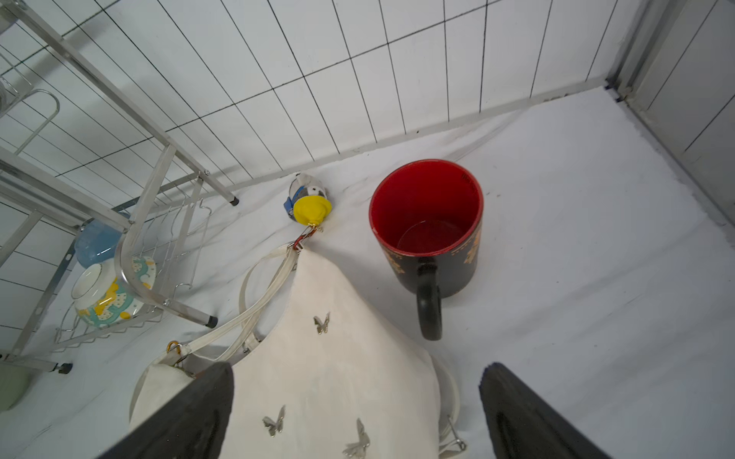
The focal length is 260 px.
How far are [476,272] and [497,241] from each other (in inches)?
1.83

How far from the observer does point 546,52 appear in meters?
0.347

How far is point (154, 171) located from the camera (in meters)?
0.368

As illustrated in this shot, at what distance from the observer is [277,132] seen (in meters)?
0.477

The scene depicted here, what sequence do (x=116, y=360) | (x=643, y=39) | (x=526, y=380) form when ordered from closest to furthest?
(x=526, y=380) → (x=643, y=39) → (x=116, y=360)

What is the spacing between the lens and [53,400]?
0.426m

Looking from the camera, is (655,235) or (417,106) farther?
(417,106)

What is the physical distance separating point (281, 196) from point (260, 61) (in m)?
0.204

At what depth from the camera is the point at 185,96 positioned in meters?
0.426

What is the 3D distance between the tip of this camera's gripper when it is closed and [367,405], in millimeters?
198

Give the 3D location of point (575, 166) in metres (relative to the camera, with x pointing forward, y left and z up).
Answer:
(0.330, -0.282, 0.076)

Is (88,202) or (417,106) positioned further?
(417,106)

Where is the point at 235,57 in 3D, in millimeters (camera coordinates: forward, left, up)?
(381, 180, 239)

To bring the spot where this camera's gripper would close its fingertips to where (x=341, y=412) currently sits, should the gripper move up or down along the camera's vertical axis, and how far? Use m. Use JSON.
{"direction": "down", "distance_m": 0.132}

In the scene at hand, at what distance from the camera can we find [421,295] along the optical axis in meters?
0.214

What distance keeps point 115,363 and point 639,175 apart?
2.563 feet

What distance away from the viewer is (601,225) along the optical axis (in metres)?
0.284

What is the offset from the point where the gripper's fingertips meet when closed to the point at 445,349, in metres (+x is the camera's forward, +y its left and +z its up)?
(0.179, -0.093, -0.068)

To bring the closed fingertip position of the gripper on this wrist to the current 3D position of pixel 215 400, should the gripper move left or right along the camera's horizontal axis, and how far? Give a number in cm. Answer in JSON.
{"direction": "left", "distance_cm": 4.6}

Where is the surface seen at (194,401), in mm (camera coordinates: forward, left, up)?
(73, 46, -45)

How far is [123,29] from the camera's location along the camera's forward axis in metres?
0.350

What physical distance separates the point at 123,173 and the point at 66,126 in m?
0.110

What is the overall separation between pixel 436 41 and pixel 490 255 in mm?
274

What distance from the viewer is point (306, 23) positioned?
13.51 inches

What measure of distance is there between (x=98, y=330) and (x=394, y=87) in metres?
0.532

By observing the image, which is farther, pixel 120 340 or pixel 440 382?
pixel 120 340

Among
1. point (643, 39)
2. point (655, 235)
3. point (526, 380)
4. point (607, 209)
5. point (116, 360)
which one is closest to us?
point (526, 380)
